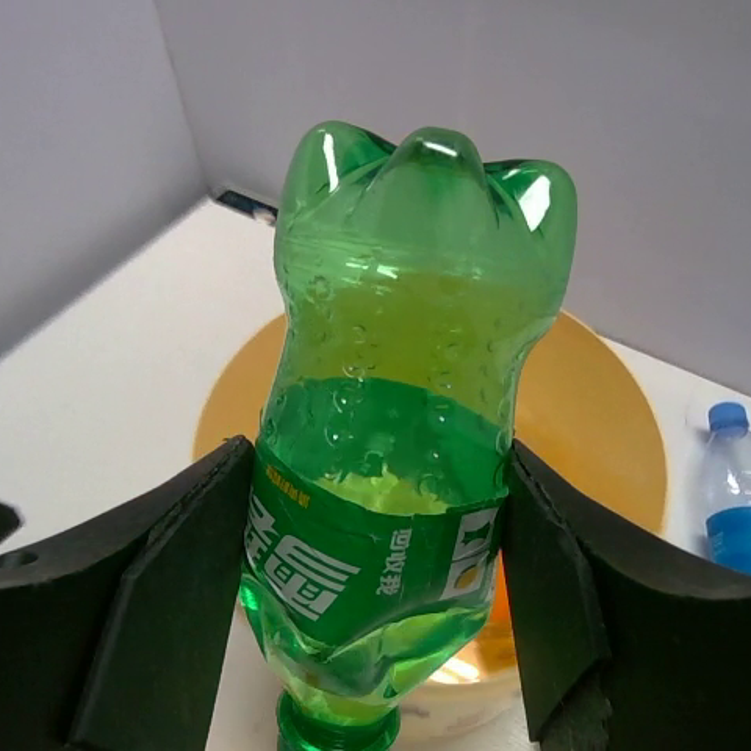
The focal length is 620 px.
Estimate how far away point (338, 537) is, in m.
0.117
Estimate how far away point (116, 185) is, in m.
0.728
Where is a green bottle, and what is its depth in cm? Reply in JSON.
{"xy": [424, 257], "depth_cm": 10.9}
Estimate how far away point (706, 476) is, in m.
0.534
